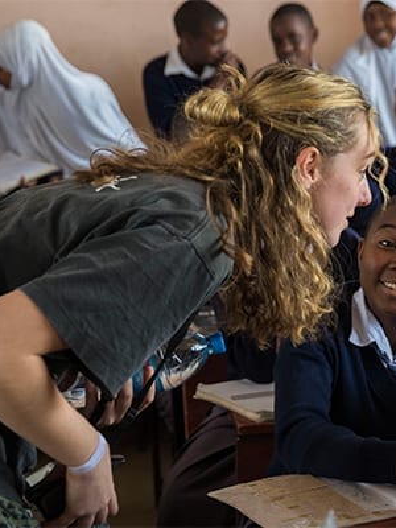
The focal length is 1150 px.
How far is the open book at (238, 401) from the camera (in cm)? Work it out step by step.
Edges: (194, 393), (274, 404)
Actual size ≈ 17.6 cm
Apparent size = √((274 − 194)² + (404 − 393)²) = 81 px
Distance from the camera = focal length × actual size / apparent size = 1150 × 17.6 / 81 = 249.9 cm
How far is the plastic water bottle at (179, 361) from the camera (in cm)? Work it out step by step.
Edges: (136, 392), (219, 331)
Actual size ≈ 17.6 cm
Apparent size = √((219 − 136)² + (392 − 331)²) = 103 px
Distance from the camera = focal length × actual size / apparent size = 1150 × 17.6 / 103 = 196.5 cm
